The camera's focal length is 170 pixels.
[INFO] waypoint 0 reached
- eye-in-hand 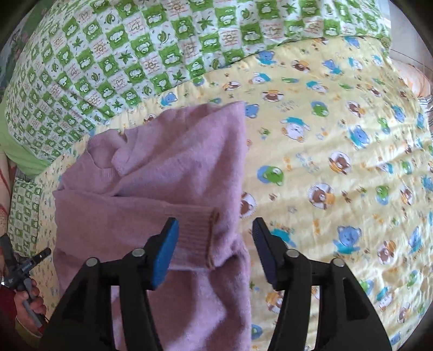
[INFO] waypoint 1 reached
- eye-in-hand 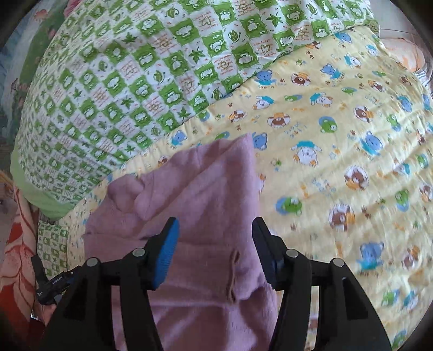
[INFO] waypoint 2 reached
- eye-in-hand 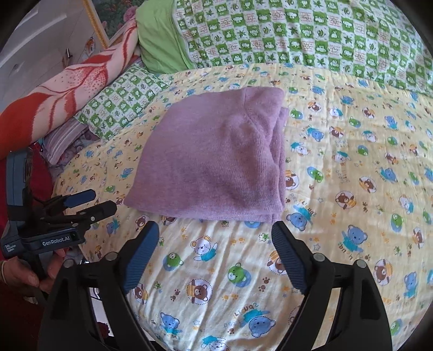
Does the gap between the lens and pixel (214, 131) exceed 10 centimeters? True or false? True.
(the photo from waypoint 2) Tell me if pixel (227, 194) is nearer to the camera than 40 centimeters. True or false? True.
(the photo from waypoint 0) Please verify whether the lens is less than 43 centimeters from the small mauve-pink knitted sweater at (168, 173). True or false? True.
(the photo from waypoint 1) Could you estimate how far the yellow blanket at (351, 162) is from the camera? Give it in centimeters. 14.2 centimeters.
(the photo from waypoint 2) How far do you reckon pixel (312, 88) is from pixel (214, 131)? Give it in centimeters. 28.0 centimeters.
